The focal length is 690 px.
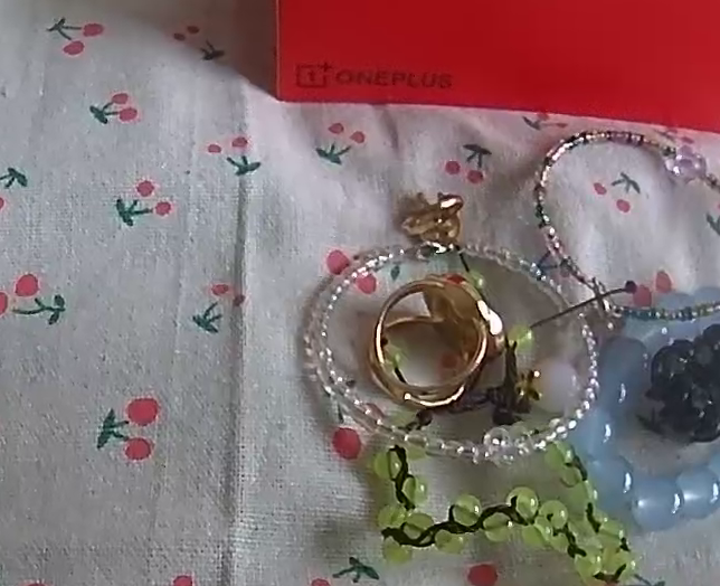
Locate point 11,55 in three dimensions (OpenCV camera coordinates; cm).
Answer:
(-9.2, -6.8, 20.7)

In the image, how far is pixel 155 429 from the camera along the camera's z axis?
16.1 centimetres

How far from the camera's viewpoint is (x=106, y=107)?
202mm

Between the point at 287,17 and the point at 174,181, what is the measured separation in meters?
0.050

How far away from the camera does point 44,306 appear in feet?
0.568

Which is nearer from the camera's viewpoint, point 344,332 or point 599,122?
point 344,332

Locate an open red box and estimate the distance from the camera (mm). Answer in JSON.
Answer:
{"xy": [558, 27], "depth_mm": 203}

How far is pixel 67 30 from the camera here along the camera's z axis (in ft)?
0.703

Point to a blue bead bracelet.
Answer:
[718,490]

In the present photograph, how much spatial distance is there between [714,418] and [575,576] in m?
0.051

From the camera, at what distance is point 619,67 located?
0.214m

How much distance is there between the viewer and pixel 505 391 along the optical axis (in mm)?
178

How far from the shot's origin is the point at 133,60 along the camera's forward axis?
211mm

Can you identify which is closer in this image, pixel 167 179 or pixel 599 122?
pixel 167 179

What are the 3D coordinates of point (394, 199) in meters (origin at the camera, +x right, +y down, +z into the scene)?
(0.009, -0.023, 0.205)

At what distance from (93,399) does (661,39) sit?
0.170 meters

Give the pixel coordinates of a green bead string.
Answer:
(503, 522)

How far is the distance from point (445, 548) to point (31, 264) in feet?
0.361

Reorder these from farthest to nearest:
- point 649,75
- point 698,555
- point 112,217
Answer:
point 649,75 > point 112,217 > point 698,555

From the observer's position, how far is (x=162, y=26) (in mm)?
222

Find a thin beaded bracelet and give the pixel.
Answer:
(646,214)

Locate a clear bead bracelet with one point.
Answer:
[338, 347]
